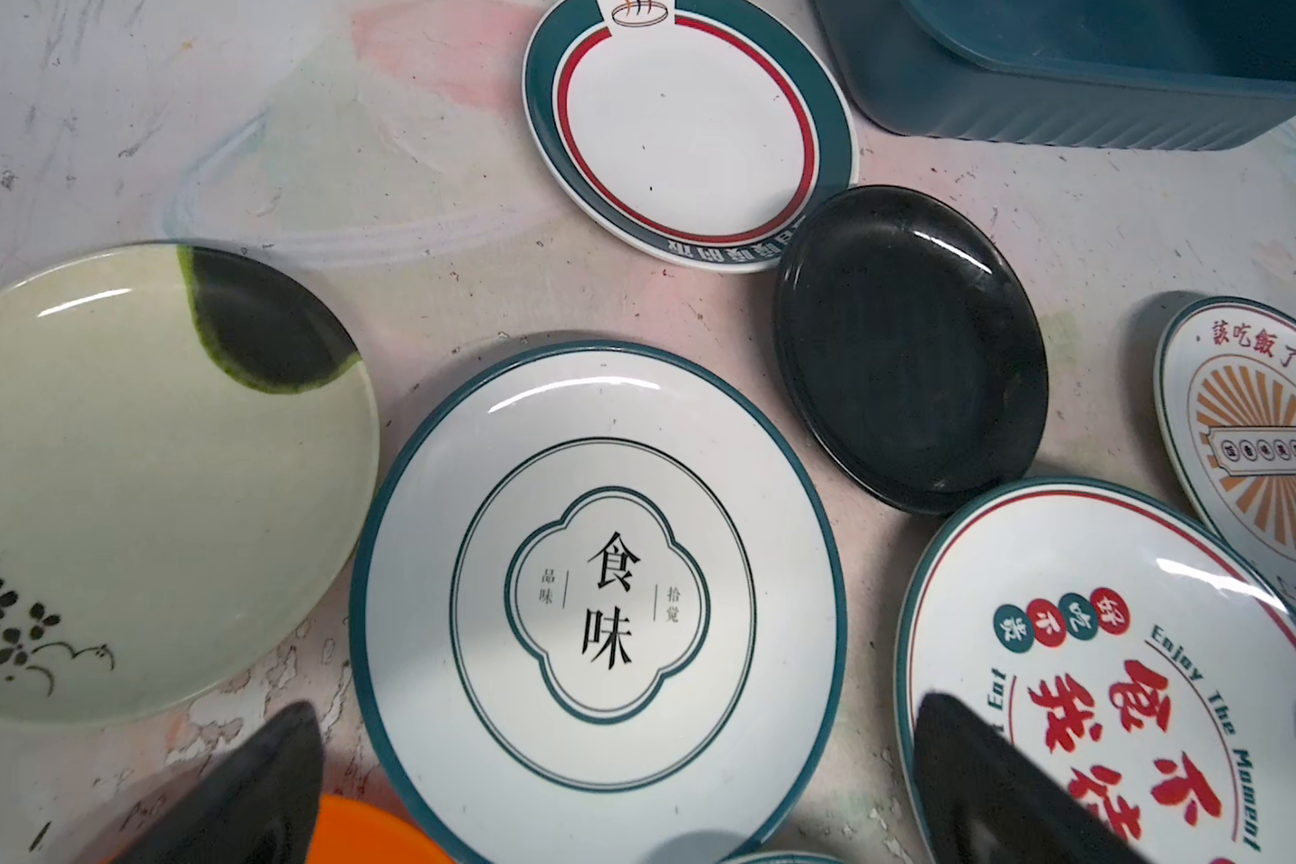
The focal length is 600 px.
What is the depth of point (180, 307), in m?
0.235
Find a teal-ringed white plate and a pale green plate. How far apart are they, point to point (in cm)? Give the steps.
Teal-ringed white plate: pixel (596, 606), depth ≈ 23.4 cm
Pale green plate: pixel (93, 476), depth ≈ 21.2 cm
Offset in the image plane ≈ 18.4 cm
Depth offset = 23.4 − 21.2 = 2.2 cm
Distance = √(offset in the image plane² + depth offset²) = √(18.4² + 2.2²) = 18.5 cm
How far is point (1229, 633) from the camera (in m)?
0.293
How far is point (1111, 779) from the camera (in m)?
0.257
